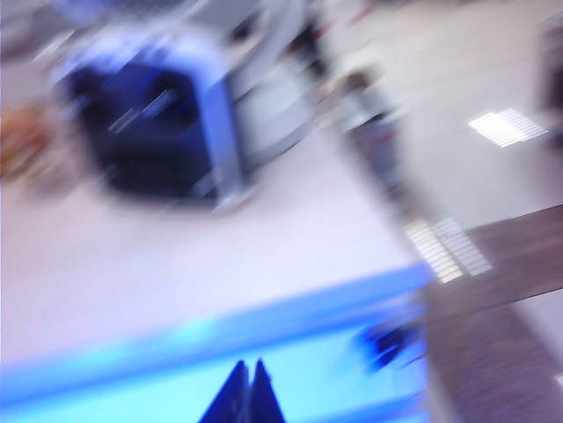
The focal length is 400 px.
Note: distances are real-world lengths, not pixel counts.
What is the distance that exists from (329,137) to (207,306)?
9.87 inches

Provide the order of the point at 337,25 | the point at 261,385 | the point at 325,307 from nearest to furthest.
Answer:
the point at 261,385 → the point at 325,307 → the point at 337,25

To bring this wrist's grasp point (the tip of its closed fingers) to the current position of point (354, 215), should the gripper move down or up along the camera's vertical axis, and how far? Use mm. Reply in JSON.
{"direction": "up", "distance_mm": 33}

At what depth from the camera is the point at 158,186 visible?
1.192ft

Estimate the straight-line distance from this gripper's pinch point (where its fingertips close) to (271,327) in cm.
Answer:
19.9

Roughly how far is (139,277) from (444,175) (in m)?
1.403

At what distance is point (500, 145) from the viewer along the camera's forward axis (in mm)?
1602

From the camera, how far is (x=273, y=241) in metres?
0.328

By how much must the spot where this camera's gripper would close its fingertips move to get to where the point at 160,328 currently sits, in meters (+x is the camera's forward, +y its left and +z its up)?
(0.180, 0.078, -0.044)

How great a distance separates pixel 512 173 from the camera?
1456 mm

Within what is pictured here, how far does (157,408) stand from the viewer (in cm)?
31.6

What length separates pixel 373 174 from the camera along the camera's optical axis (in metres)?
1.311

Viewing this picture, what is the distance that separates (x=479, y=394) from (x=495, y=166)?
0.908 m

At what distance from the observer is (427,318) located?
105.4cm

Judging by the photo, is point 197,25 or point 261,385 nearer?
point 261,385

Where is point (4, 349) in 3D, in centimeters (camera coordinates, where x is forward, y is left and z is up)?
(28.8, 20.3, -10.0)

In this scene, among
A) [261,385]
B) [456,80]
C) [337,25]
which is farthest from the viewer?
[337,25]

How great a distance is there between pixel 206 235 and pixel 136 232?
75 millimetres

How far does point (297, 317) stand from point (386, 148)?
105.0 cm

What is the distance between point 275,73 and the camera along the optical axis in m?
0.483

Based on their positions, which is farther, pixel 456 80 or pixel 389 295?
pixel 456 80

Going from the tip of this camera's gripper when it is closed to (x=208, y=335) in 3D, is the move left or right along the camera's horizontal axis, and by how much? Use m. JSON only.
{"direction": "left", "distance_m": 0.045}

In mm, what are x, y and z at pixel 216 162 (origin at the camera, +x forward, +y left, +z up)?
(333, 58, 40)

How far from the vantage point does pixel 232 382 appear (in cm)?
8.7

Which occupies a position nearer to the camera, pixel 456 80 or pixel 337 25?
pixel 456 80

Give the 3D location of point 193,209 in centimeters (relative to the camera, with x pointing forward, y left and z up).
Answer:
(37.0, 8.6, 0.1)

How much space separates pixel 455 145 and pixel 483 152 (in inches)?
4.62
